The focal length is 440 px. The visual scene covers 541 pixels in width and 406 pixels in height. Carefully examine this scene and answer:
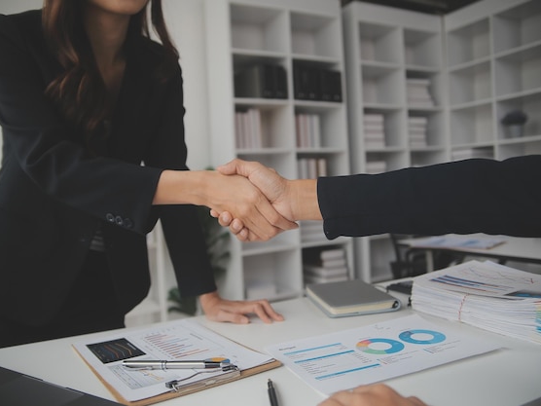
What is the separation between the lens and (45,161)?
973mm

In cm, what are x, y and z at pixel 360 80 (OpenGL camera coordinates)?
(83, 113, -405)

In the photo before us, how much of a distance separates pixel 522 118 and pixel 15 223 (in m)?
4.23

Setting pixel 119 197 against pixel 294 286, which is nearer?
pixel 119 197

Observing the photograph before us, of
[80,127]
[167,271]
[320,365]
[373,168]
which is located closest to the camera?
[320,365]

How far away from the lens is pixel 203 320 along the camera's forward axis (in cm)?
111

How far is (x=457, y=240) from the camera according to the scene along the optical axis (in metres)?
2.65

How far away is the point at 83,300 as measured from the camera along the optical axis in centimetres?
120

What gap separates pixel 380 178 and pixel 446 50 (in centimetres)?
434

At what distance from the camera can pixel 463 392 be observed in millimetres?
643

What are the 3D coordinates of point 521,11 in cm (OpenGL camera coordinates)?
(234, 179, -412)

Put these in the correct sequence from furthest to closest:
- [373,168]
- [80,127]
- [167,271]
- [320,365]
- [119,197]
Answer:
1. [373,168]
2. [167,271]
3. [80,127]
4. [119,197]
5. [320,365]

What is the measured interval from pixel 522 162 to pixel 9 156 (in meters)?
1.15

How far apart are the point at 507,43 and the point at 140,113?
13.8 ft

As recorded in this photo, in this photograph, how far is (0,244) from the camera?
3.46 feet

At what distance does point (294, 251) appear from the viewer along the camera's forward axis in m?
3.63

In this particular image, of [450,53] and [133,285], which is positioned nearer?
[133,285]

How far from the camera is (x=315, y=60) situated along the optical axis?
12.4 ft

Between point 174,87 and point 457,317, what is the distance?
100 cm

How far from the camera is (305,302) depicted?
4.08ft

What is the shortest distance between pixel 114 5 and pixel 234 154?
222 cm

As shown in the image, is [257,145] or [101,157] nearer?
[101,157]

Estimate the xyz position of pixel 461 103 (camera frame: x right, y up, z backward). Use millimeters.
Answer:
(2021, 1049, -4657)
